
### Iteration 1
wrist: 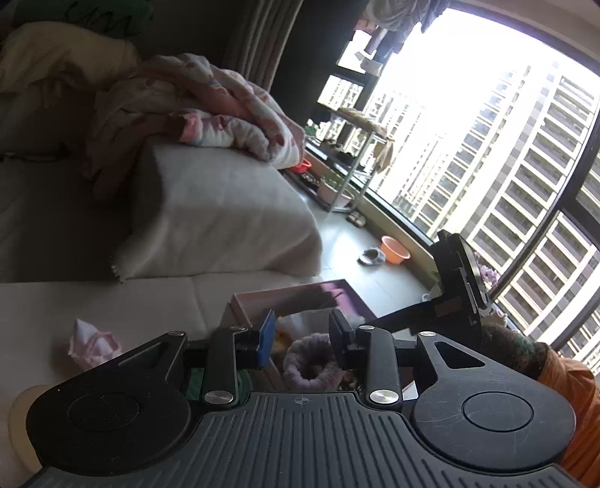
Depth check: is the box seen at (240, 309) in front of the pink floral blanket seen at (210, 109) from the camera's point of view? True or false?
True
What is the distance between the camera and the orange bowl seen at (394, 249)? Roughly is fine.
Around 2016 millimeters

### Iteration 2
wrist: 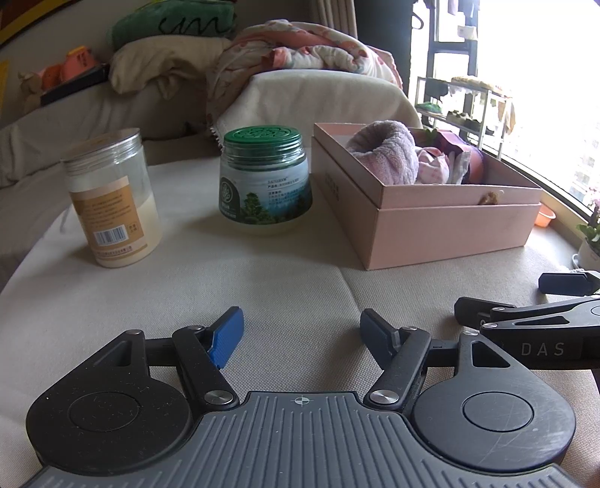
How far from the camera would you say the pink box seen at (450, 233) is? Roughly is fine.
Around 196 millimeters
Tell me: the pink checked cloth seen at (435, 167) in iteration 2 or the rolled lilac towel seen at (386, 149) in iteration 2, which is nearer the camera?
The rolled lilac towel
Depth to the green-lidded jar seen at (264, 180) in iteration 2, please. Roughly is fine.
Around 204 millimeters
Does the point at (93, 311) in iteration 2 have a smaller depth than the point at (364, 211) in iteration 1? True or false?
True
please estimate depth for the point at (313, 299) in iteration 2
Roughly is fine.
Around 180 millimeters
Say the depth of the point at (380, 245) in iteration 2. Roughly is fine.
Around 189 millimeters
